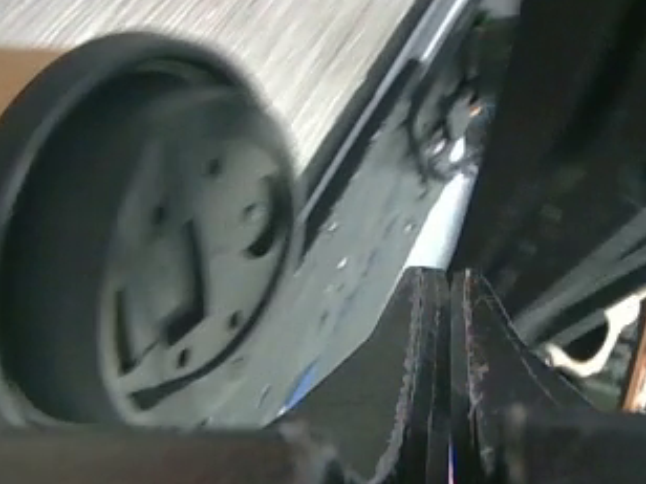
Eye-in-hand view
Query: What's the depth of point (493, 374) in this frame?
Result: Its depth is about 0.091 metres.
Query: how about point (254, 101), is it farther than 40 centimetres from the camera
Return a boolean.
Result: False
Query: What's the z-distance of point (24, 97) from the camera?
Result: Looks like 0.146 metres.
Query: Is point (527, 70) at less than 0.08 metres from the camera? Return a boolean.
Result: False
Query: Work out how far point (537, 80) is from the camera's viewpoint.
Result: Somewhere near 0.146 metres.
